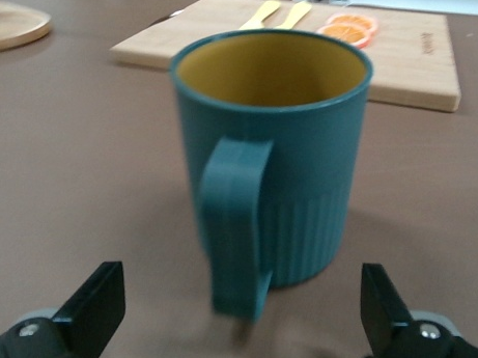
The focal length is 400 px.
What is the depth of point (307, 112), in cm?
13.5
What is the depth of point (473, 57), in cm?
43.4
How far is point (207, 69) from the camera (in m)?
0.186
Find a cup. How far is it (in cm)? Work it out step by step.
Pixel: (272, 99)
Endpoints: (264, 29), (306, 278)
Size in pixels = √((306 - 264)² + (278 - 29)²) = 253 px
Actual size ≈ 12.0 cm
Depth = focal length · actual size / size in pixels = 400 · 12.0 / 253 = 19.0 cm
